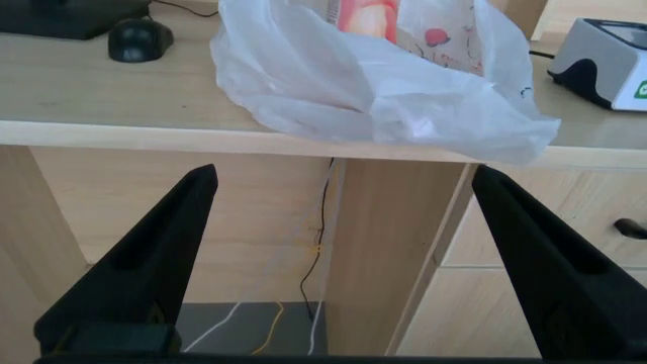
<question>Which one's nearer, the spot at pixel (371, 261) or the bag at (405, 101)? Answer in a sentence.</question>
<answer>That's the bag at (405, 101).</answer>
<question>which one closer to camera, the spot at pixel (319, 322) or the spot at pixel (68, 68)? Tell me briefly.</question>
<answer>Should be the spot at pixel (68, 68).</answer>
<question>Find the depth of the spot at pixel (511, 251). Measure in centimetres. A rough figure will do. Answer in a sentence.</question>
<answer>It's about 10 cm away.</answer>
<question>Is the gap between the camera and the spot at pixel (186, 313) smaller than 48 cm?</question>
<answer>no</answer>
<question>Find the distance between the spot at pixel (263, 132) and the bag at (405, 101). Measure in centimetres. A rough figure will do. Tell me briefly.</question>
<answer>Somewhere around 12 cm.</answer>
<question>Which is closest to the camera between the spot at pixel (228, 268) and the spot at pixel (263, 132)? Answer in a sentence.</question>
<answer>That's the spot at pixel (263, 132).</answer>
